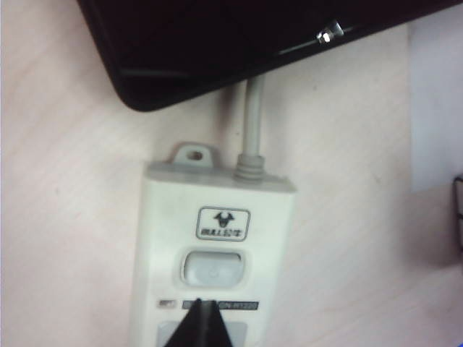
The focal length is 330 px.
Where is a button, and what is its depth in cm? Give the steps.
Position in the image: (213, 266)
Edge pixels: (184, 268), (244, 271)
Size in pixels = √((244 − 184)² + (271 − 268)²) = 60 px
Physical size ≈ 2.3 cm
Distance from the camera = focal length × physical size / size in pixels = 330 × 2.3 / 60 = 12.6 cm
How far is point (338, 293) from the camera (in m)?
0.182
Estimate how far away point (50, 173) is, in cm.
13.6
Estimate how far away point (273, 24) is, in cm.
11.2
